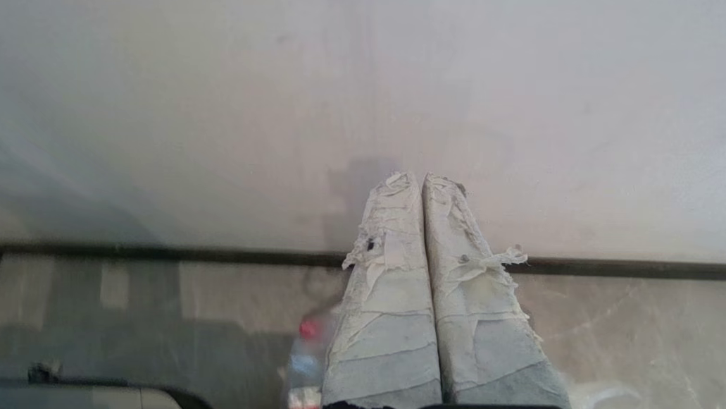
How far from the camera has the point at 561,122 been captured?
37.9 centimetres

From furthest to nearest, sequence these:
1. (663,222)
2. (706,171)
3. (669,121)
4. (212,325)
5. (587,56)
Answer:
(212,325) > (663,222) > (706,171) > (669,121) > (587,56)

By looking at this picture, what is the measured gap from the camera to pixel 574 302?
67.6 cm

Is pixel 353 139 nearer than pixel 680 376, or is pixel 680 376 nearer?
pixel 353 139

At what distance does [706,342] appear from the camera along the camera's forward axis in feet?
2.090

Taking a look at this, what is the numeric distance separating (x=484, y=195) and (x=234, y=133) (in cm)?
27.1

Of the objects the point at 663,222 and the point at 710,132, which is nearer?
the point at 710,132

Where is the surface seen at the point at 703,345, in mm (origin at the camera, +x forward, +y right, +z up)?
(635, 494, -205)

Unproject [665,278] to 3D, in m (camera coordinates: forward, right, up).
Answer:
(0.682, 0.465, -0.115)

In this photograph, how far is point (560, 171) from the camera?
1.477ft

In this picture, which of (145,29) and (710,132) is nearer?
(145,29)

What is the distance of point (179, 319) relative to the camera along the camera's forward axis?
70.4 cm

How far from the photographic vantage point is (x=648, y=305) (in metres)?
0.666

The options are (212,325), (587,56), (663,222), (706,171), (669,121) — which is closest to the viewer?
(587,56)

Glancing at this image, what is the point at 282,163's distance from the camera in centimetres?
46.7

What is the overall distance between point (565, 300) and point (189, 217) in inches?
21.90

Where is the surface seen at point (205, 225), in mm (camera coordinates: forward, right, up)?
(638, -218, -29)

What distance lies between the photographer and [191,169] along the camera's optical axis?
19.37 inches

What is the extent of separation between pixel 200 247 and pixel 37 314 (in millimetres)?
272

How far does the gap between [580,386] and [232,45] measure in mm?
618

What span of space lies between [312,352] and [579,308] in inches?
15.96

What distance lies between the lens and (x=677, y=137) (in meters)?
0.389

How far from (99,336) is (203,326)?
15.8 centimetres
